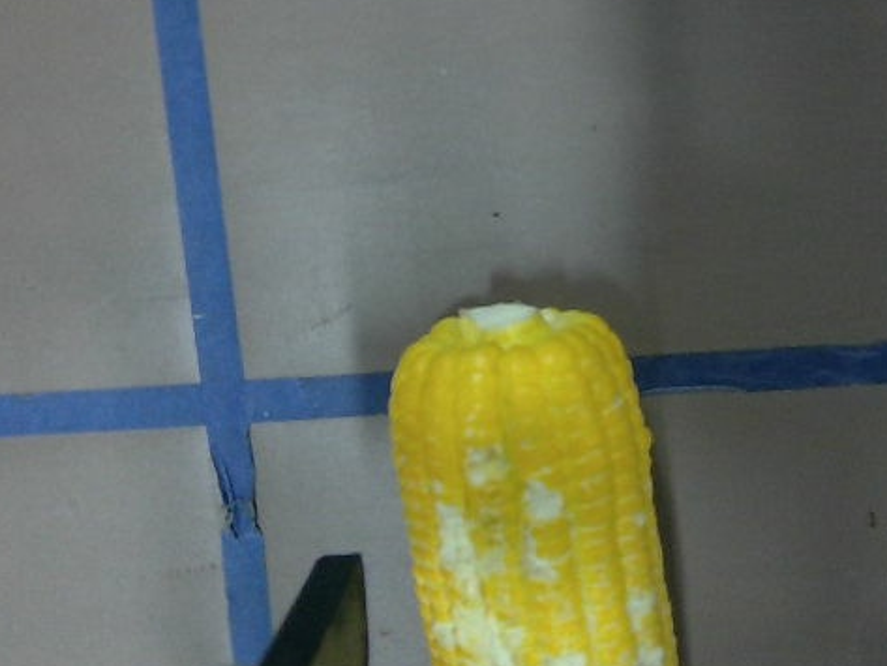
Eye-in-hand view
Checking alignment with the corn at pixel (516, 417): does the arm go left or right? -> left
How far off is the corn from whoever took this picture? (in cm) -> 15.5
Which direction, up or down in its own view, must the hand go to point right at the corn? -> up
